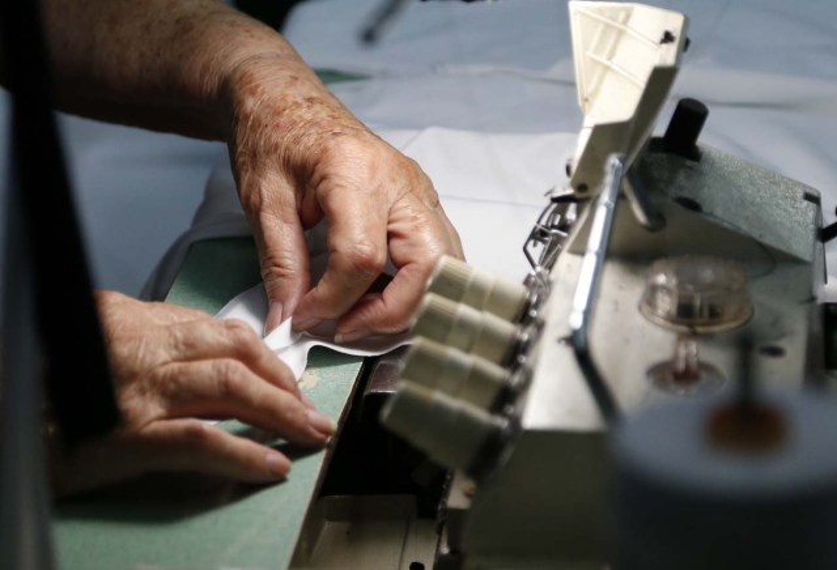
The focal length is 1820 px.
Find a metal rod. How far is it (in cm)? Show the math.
Location: (593, 285)
Endpoints: (606, 421), (614, 154)
Span in pixels = √((614 - 606)² + (421 - 154)²) = 267 px
Actual span ≈ 11.0 cm
Distance from the camera = focal length · actual span / span in pixels = 1820 · 11.0 / 267 = 75.0 cm
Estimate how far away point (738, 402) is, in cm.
57.5
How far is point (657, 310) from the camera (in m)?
0.75
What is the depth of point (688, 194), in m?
0.81
